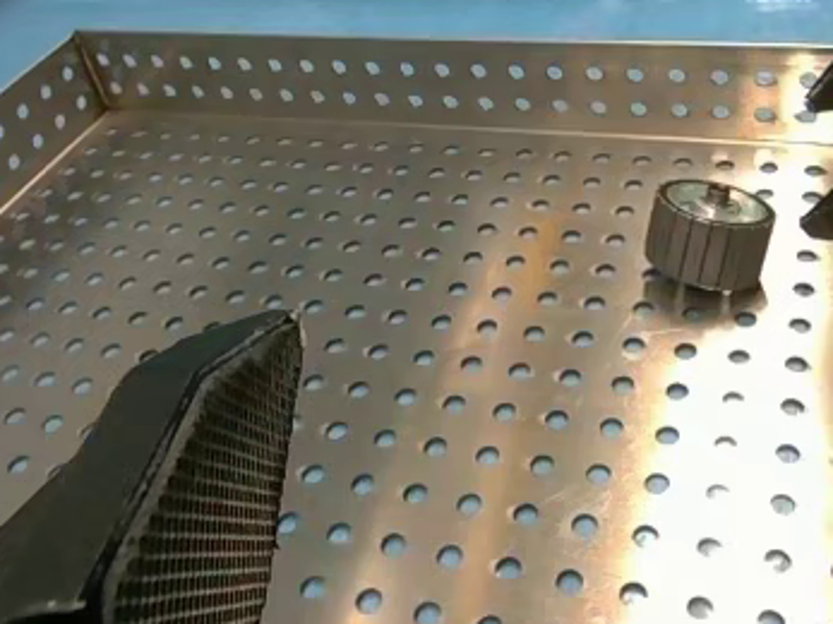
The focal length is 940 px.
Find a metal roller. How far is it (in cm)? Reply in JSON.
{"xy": [711, 229], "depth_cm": 25.1}
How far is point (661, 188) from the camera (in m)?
0.27
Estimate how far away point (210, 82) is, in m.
0.37
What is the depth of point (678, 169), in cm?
31.1
